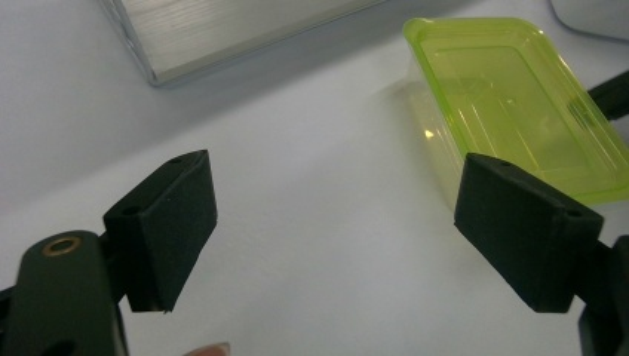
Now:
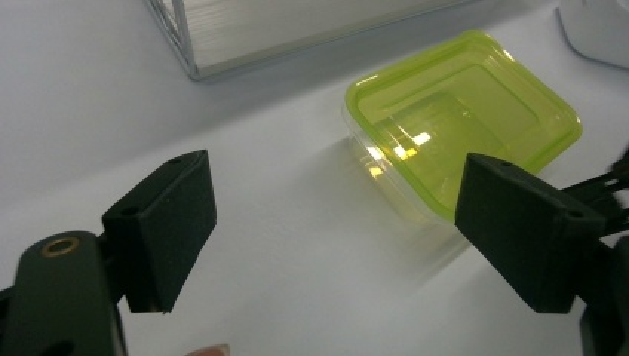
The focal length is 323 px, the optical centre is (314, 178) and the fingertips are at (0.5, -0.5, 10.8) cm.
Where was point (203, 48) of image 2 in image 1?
[161, 51]
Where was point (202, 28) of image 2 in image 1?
[159, 31]
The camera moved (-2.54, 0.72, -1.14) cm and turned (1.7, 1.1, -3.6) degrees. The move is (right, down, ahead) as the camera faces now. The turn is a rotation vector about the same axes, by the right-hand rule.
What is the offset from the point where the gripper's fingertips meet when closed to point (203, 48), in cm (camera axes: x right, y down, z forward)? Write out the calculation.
Match in image 1: (161, 51)
Lens distortion: small
With the camera's turn undone = (161, 51) rotated by (-1.7, -1.1, 3.6) degrees = (163, 51)
Disparity in x = 163 - 203 = -40 px
Pixels from centre = 163 - 314 = -151 px
Depth = (focal length × move right - pixels from centre × move ahead) / disparity = (323 × (-2.54) - (-151) × (-1.14)) / (-40) = (-820.42 - 172.14) / (-40) = -992.56 / (-40) = 24.8 cm
Right of the camera = (x - centre x) × depth / focal length = (203 - 314) × 24.8 / 323 = -8.5 cm
Down from the camera = (y - centre y) × depth / focal length = (48 - 178) × 24.8 / 323 = -10.0 cm
Offset = (right, down, depth) - fingertips = (-8.5, -10.0, 24.8) - (0.5, -0.5, 10.8) = (-9.0, -9.5, 14.0) cm
Is that point where the fingertips would close? no
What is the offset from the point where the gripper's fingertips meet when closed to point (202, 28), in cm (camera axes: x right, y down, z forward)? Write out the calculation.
Match in image 1: (159, 31)
Lens distortion: small
With the camera's turn undone = (159, 31) rotated by (-1.7, -1.1, 3.6) degrees = (163, 32)
Disparity in x = 163 - 202 = -39 px
Pixels from centre = 163 - 314 = -151 px
Depth = (focal length × move right - pixels from centre × move ahead) / disparity = (323 × (-2.54) - (-151) × (-1.14)) / (-39) = (-820.42 - 172.14) / (-39) = -992.56 / (-39) = 25.5 cm
Right of the camera = (x - centre x) × depth / focal length = (202 - 314) × 25.5 / 323 = -8.8 cm
Down from the camera = (y - centre y) × depth / focal length = (28 - 178) × 25.5 / 323 = -11.8 cm
Offset = (right, down, depth) - fingertips = (-8.8, -11.8, 25.5) - (0.5, -0.5, 10.8) = (-9.3, -11.3, 14.7) cm
Is that point where the fingertips would close? no
